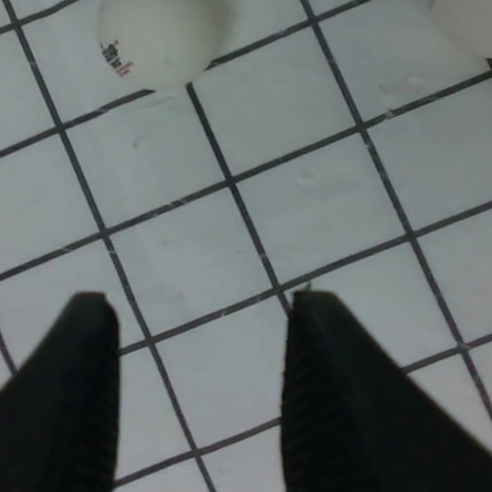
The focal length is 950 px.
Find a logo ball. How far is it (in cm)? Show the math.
Location: (157, 27)
Endpoints: (97, 28), (224, 28)
Size in pixels = 224 − 97 = 127 px
True size ≈ 4.1 cm
Depth = focal length × true size / size in pixels = 950 × 4.1 / 127 = 30.7 cm
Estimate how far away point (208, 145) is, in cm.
32.0
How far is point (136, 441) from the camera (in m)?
0.315
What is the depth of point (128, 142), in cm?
32.2
